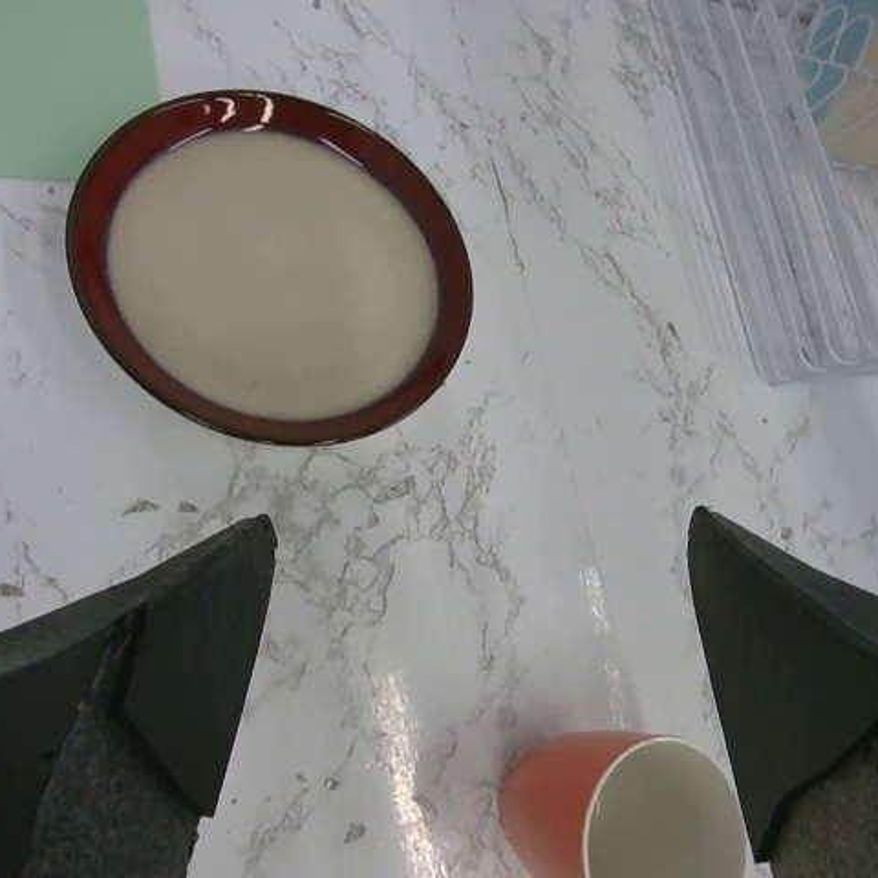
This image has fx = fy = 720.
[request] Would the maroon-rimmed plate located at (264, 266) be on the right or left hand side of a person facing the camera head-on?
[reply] right
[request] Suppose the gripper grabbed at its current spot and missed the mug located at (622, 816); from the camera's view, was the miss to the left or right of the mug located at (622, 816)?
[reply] left
